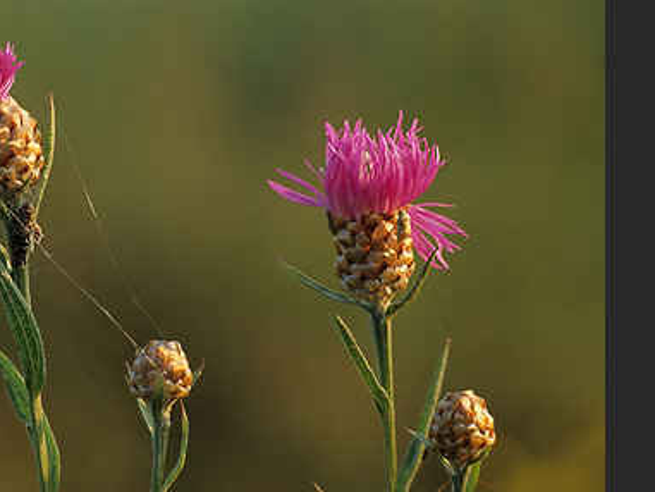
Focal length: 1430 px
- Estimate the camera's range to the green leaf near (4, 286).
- 22.1 centimetres
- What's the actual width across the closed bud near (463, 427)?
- 1.0 centimetres
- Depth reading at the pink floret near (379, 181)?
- 22.4 centimetres
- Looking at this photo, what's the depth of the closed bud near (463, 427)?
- 22.6 centimetres
